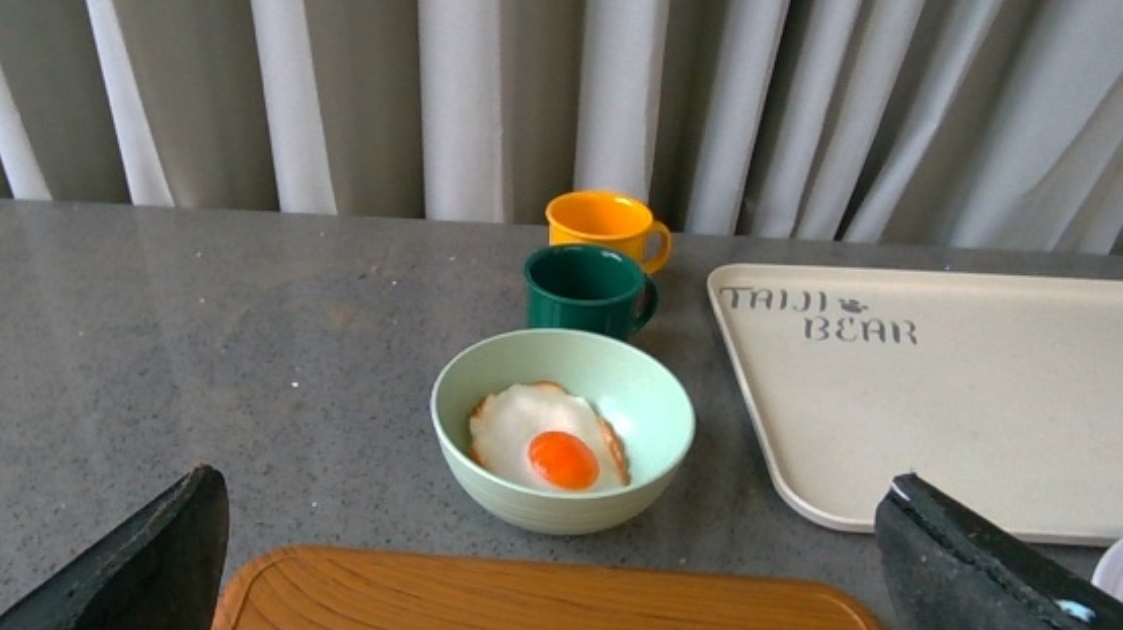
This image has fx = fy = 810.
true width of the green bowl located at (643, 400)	12 cm
